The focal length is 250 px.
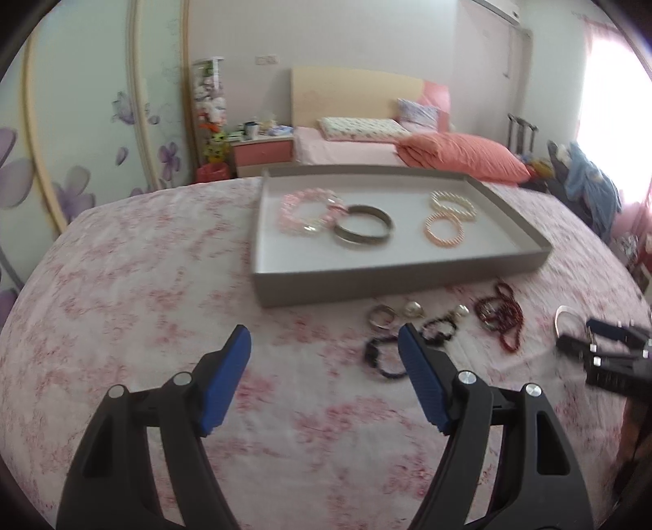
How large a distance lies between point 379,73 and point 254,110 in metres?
1.121

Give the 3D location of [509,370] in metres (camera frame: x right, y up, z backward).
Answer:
(0.139, -0.079, -0.139)

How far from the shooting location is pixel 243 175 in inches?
70.96

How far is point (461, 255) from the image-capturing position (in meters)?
0.237

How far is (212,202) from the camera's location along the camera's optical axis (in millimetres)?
311

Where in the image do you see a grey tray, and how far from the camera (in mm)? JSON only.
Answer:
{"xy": [390, 274], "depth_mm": 176}

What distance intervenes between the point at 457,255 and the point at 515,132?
2696 mm

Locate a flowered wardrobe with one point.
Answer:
(82,122)

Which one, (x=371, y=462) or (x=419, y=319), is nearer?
(x=371, y=462)

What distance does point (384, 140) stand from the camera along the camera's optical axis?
1.625m

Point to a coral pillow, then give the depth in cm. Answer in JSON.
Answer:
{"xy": [461, 156], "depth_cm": 101.6}

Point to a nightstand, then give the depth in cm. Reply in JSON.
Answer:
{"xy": [261, 150], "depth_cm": 169.4}

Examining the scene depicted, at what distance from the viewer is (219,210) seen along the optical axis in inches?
11.50

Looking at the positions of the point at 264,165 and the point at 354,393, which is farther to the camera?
the point at 264,165

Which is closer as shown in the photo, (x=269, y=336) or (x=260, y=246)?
(x=269, y=336)

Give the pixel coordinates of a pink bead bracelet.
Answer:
(292, 212)

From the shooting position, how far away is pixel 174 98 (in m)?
1.283

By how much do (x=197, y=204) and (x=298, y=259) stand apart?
192 mm

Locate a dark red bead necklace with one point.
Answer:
(498, 314)

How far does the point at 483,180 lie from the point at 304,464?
1411 mm

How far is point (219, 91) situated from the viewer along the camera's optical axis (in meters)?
1.460

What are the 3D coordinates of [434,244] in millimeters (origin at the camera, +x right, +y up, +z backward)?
(116, 23, -248)

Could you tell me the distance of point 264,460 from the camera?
102 millimetres
